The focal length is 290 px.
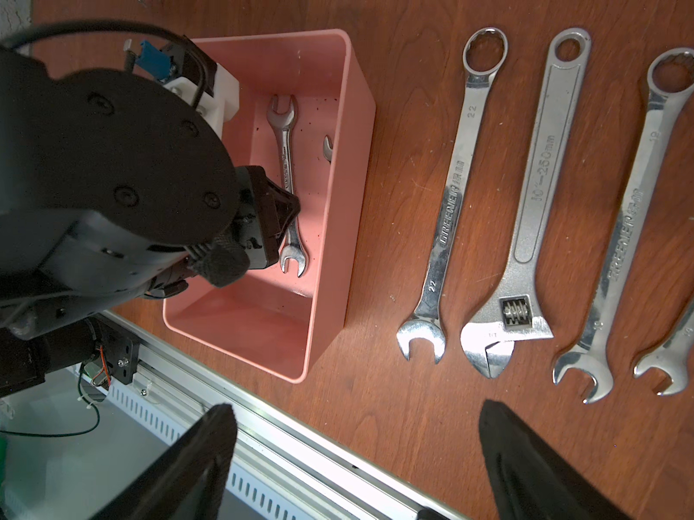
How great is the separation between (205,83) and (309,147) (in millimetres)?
107

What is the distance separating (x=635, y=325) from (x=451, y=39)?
0.24m

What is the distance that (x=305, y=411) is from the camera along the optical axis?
1.074 feet

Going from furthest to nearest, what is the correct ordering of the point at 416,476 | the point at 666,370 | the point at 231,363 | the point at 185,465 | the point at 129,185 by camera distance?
1. the point at 231,363
2. the point at 416,476
3. the point at 666,370
4. the point at 129,185
5. the point at 185,465

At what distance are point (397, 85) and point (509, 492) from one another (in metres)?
0.27

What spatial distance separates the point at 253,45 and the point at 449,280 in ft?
0.75

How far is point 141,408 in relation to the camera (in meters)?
0.45

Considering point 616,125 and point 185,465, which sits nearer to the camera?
point 185,465

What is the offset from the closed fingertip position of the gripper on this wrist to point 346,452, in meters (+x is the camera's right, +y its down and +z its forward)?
(-0.006, 0.140, 0.215)

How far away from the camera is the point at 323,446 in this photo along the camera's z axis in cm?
32.3

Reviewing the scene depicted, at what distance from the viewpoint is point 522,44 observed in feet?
0.69

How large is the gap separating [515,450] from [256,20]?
0.39 metres

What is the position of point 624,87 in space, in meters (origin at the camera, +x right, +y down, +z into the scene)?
(0.190, -0.110, 0.187)

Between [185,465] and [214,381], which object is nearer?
[185,465]

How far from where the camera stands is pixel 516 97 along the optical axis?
214mm

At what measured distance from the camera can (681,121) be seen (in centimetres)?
17.7

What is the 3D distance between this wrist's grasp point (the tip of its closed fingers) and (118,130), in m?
0.13

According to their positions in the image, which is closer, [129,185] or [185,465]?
[185,465]

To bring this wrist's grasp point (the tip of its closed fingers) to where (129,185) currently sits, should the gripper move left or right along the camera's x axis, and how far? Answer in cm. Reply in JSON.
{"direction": "left", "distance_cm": 8.3}

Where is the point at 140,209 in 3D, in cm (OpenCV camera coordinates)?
(-7.3, -1.7, 10.8)

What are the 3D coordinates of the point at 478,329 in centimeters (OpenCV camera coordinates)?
(10.8, 5.3, 23.2)

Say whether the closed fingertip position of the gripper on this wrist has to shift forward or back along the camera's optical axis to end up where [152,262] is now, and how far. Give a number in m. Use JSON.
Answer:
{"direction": "forward", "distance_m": 0.023}

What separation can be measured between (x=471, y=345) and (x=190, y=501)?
0.22 metres

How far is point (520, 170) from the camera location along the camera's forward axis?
21.8cm

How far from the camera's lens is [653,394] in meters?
0.20

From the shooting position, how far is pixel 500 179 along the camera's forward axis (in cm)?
22.4

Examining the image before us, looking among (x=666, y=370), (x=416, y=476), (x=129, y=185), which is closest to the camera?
(x=129, y=185)
